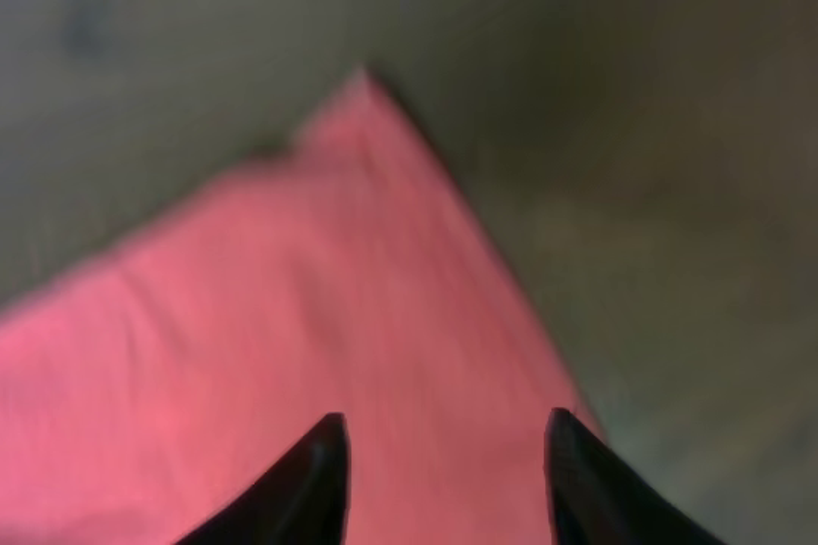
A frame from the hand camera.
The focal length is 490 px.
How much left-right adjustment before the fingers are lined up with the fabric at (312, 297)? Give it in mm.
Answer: left: 55 millimeters
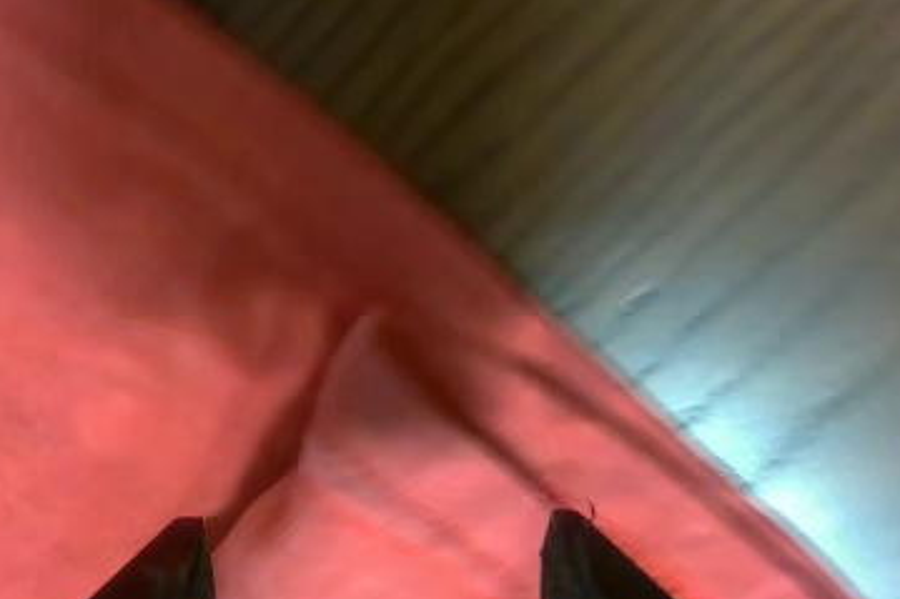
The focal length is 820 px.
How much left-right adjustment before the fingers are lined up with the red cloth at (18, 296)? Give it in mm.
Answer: left: 53 millimeters
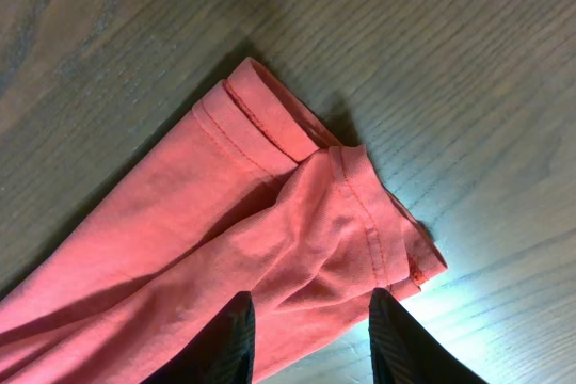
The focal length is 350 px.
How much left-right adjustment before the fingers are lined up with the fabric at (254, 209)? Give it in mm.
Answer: left: 29 millimeters
